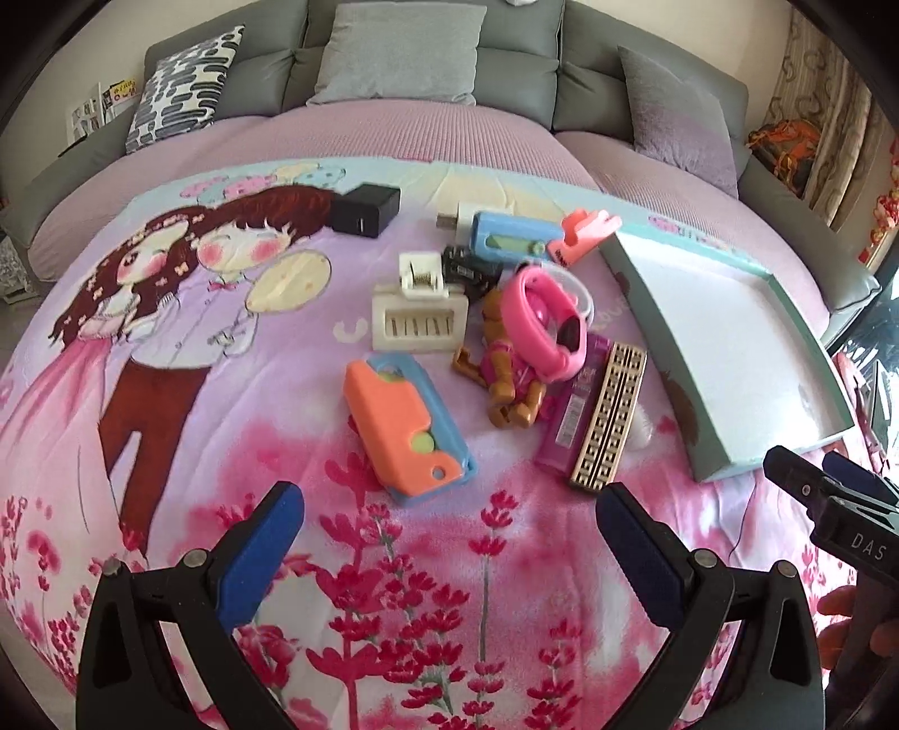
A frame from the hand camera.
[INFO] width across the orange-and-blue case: 4 centimeters.
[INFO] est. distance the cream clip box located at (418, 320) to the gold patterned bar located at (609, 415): 11 centimeters.
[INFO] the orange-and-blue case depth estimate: 14 centimeters.
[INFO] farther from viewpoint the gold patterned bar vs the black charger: The black charger.
